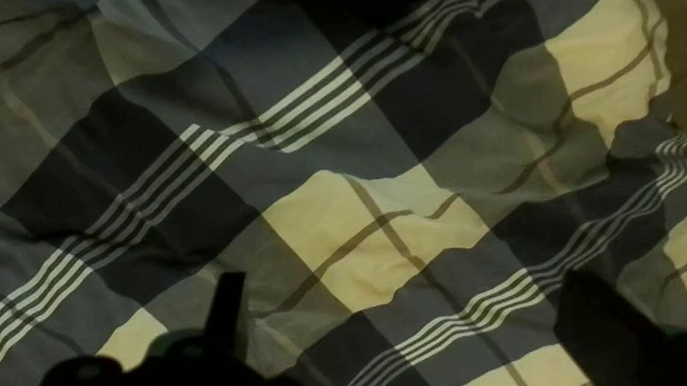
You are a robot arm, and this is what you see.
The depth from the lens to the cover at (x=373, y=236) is 49.1 cm.
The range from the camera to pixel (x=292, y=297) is 49.8 cm.
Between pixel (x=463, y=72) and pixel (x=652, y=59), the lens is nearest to pixel (x=463, y=72).
